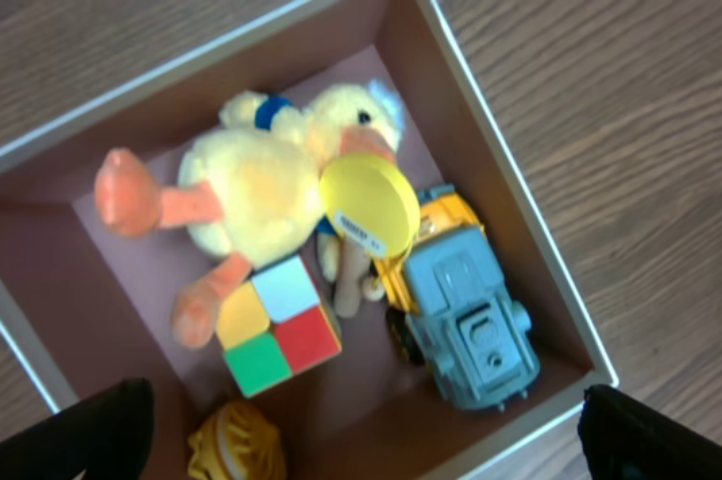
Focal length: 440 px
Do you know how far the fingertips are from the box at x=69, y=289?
I estimate 16.6 centimetres.

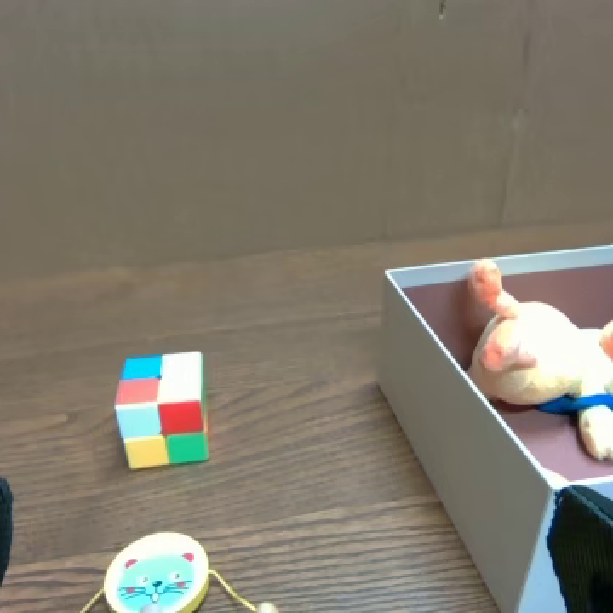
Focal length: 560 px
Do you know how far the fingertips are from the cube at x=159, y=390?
I estimate 24.0 centimetres.

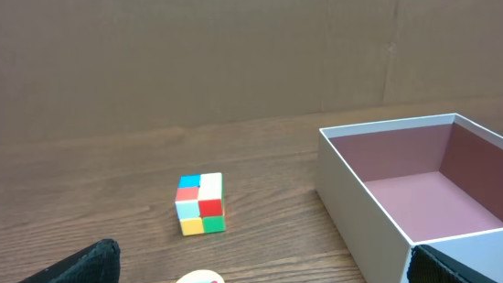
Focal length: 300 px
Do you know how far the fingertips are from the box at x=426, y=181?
I estimate 38.7 centimetres.

